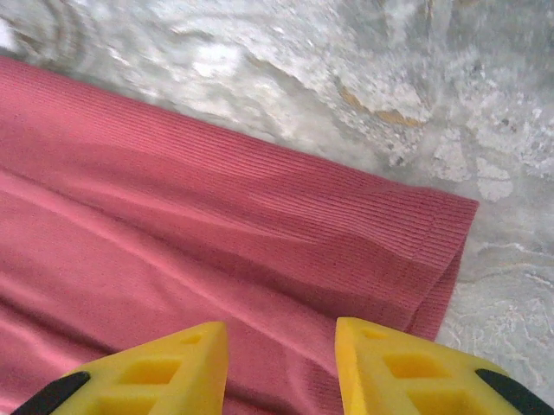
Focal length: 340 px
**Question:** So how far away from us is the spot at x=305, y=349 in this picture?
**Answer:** Depth: 0.135 m.

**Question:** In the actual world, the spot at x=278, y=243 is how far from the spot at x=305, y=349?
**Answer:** About 0.044 m apart.

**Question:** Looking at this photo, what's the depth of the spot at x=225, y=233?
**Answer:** That's 0.151 m.

